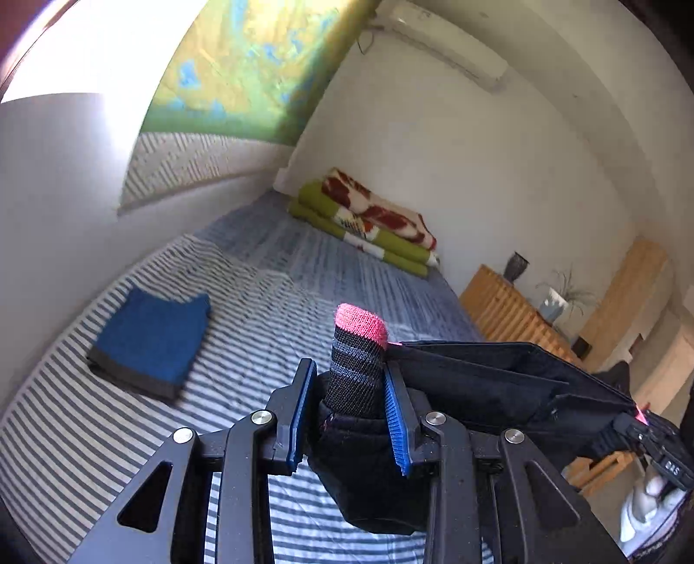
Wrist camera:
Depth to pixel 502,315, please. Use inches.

Pixel 502,315 sits about 49.6 in away.

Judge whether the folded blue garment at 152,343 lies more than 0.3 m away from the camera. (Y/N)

Y

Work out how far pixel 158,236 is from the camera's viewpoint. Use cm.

57.5 cm, roughly.

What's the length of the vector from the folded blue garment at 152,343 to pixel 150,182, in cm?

Around 30.8 cm.

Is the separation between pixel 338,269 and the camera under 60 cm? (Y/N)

N

